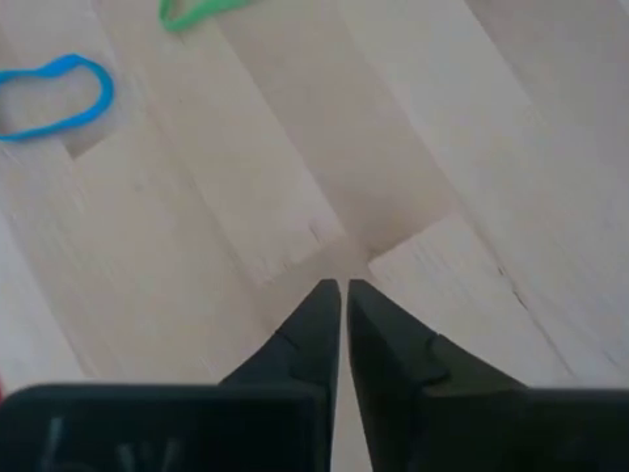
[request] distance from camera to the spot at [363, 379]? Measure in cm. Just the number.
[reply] 9.1
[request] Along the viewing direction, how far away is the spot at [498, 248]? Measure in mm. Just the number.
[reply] 175
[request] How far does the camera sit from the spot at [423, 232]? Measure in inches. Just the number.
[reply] 7.0
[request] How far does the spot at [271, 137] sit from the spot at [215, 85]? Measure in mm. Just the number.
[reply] 36
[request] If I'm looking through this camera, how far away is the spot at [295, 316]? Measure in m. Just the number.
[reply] 0.083
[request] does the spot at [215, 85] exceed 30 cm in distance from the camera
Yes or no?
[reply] No.
